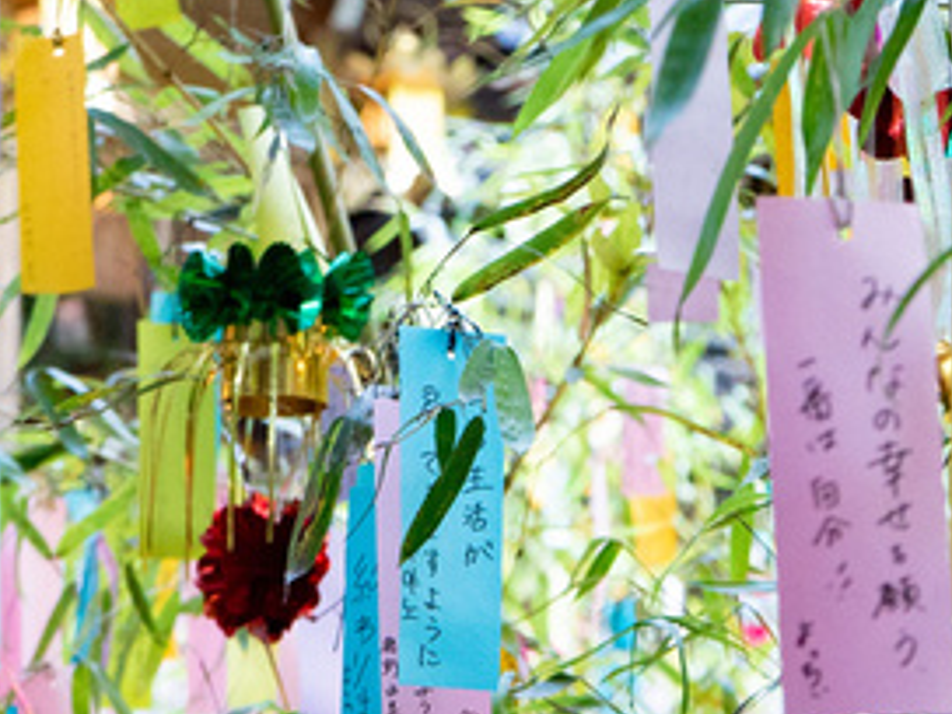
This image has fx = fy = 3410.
From this photo, how wide is the rectangular paper tag seen at (855, 463)? In feet, please. Answer in a sentence.
That'd be about 0.2 ft.
The blue paper strip seen at (463, 533) — depth? In feet, please. Tell me briefly.
4.8 ft from the camera.
Before I go further, how long is the rectangular paper tag seen at (855, 463)? In feet, please. Tell me briefly.
0.6 ft end to end.
Which of these two is the bigger thing: the blue paper strip seen at (463, 533), the green leaf seen at (530, 253)? Tell me briefly.
The blue paper strip, at its longest.
